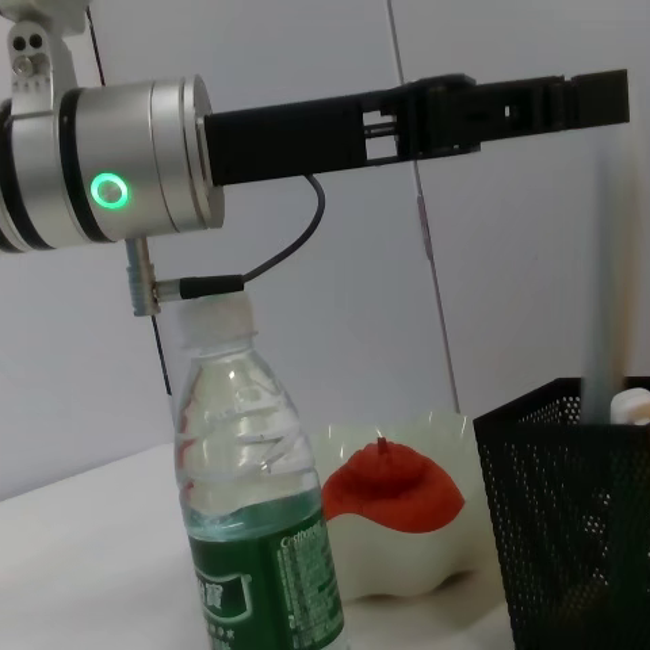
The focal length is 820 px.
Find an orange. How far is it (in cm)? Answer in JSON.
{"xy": [393, 494], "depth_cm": 45.1}
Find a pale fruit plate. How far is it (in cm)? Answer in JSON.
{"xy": [420, 576], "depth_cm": 40.6}
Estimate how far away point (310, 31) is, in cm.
65.4
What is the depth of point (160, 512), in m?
0.667
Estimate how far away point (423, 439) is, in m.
0.569
